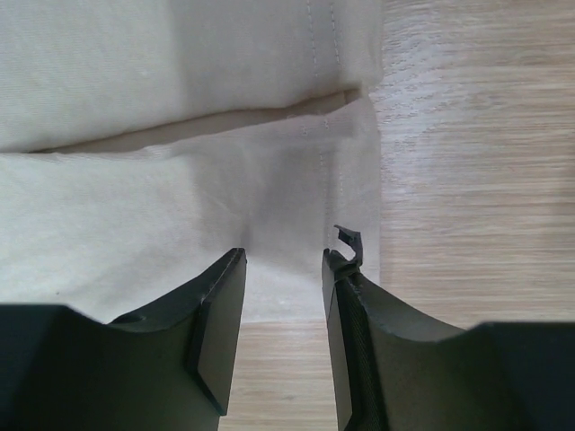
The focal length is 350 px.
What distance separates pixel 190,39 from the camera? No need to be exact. 5 in
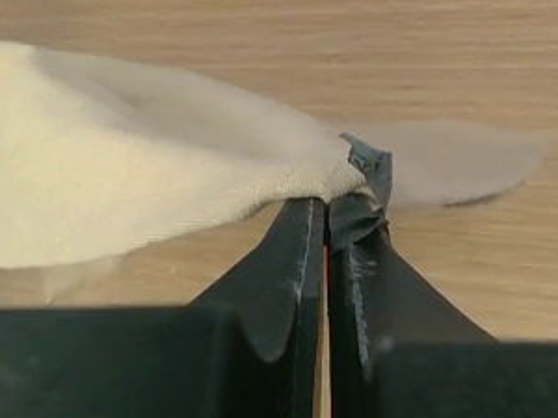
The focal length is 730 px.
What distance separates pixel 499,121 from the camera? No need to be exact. 24 in
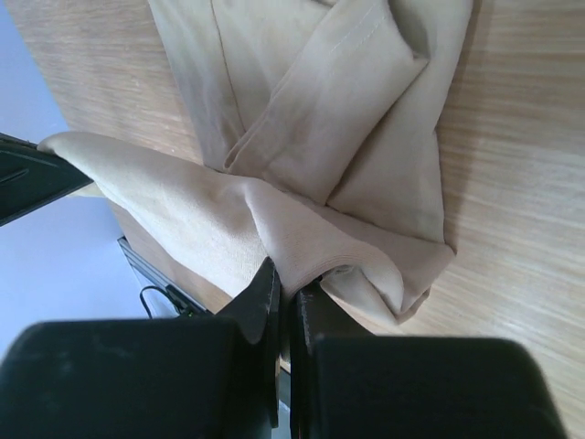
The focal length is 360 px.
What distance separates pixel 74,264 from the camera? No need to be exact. 30 in
